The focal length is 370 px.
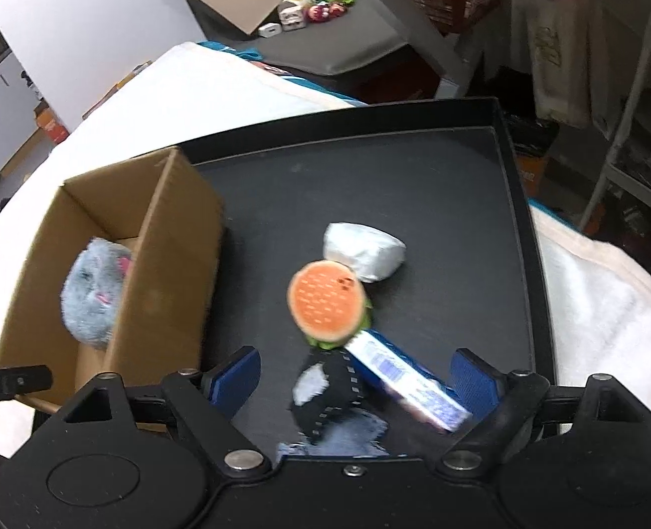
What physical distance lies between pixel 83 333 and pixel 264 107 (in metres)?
0.312

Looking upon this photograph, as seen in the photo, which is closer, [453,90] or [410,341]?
[410,341]

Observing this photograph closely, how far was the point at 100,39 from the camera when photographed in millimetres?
1110

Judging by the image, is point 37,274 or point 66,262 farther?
point 66,262

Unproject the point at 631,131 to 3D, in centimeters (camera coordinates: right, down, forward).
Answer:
(47.9, -21.5, 40.7)

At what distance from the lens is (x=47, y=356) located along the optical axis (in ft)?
0.823

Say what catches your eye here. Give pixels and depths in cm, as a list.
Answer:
- blue-white carton [405,386]: 17.0 cm
- black patched soft toy [330,396]: 19.3 cm
- burger-shaped soft toy [327,303]: 22.6 cm
- white soft pouch [365,254]: 22.9 cm
- black tray [395,174]: 29.9 cm

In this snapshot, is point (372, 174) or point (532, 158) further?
point (532, 158)

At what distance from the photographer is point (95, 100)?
1.249 metres

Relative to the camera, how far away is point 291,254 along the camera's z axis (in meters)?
0.289

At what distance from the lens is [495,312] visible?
22.1 cm

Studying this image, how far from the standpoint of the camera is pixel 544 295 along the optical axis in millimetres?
190

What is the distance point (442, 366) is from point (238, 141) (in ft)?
0.935

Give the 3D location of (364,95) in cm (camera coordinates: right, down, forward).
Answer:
(6.0, -27.3, 55.3)

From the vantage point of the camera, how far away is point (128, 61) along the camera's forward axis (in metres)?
1.246

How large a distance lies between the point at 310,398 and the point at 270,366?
5.9cm

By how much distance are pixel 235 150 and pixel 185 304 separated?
192mm

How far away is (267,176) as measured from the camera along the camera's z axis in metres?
0.340
